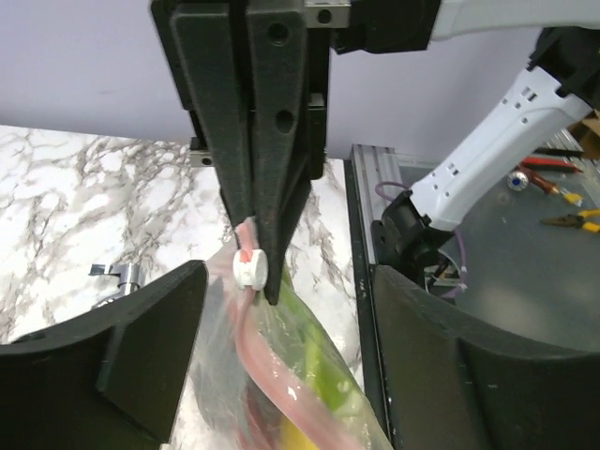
Query: Should someone behind the camera, looking the same way, grab the small metal tap at pixel [129, 274] with their right or left hand to avoid reaching across their body?
Result: left
Query: In a copy of this image mirrored left-to-right, is the white slider at pixel [250, 274] to the left or right of the small metal tap at pixel [129, 274]?
Result: left
Query: Which of the small metal tap at pixel [129, 274] or the white slider at pixel [250, 274] could a straight wire from the camera reach only using the longer length?
Result: the small metal tap
